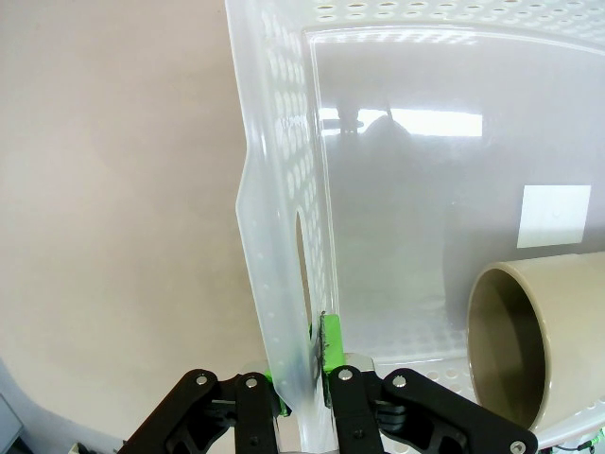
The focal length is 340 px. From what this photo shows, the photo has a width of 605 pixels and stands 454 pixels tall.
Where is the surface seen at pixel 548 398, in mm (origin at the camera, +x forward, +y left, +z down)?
(98, -97, 65)

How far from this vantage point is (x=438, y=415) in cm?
7.8

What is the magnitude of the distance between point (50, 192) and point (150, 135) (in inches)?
3.71

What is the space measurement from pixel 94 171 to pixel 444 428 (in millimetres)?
210

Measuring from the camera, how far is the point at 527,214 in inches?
6.07

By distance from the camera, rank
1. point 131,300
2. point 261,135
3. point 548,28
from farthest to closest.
point 131,300
point 548,28
point 261,135

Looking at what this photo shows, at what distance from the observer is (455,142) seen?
14.6cm

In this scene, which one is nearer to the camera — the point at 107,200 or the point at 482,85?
the point at 482,85

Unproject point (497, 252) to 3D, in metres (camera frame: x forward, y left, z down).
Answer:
(0.163, -0.105, 0.011)

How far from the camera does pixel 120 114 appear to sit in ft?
0.527

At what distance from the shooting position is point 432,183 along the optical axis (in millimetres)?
155

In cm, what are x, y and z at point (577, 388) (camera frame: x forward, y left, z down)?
(9.7, -11.3, 6.4)

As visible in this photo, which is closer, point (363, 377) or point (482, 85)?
point (363, 377)

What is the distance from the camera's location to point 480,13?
11.6cm

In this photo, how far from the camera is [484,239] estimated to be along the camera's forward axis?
161mm

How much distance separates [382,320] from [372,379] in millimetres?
95

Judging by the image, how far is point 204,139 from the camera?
0.162 m

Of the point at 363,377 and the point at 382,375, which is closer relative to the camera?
the point at 363,377

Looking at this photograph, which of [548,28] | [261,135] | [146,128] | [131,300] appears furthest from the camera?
[131,300]

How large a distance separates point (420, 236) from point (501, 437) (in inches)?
4.35

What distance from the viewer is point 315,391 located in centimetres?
11.3

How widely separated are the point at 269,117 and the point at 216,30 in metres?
0.093

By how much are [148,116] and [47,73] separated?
0.086 meters
